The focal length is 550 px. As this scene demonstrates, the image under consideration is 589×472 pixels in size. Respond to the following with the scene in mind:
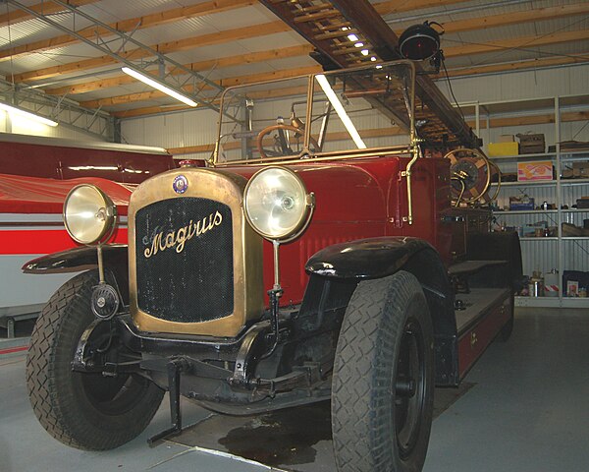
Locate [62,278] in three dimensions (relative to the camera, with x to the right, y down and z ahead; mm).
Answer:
(-2224, 409, 5266)

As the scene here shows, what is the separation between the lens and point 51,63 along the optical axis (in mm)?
12531

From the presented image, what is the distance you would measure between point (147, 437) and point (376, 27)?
3.11 meters

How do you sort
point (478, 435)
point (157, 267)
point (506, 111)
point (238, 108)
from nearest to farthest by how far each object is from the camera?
point (157, 267), point (478, 435), point (238, 108), point (506, 111)

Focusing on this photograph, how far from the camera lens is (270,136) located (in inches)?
145

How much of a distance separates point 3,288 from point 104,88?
10.3m

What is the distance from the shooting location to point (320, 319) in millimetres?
2414

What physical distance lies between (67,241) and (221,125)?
7.44 ft

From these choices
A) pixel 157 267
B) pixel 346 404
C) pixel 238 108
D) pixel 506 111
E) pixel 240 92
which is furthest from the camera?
pixel 506 111

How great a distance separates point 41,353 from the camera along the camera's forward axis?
2.55 meters

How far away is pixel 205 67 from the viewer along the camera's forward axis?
1259cm

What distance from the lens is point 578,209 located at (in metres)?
8.16

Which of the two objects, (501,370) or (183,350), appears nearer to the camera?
(183,350)

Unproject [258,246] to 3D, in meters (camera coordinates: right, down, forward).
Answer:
(-0.15, 0.04, 2.32)

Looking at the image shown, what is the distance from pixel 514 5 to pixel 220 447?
28.7 ft

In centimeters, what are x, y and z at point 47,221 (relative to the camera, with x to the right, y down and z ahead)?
(-230, -13, 511)

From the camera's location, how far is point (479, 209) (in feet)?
18.2

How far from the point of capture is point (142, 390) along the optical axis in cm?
300

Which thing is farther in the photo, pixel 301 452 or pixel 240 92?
pixel 240 92

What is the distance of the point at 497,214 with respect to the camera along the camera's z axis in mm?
9070

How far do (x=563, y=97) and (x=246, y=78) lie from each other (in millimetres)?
7641

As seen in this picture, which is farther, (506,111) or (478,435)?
(506,111)

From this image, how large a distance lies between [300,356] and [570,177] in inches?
283
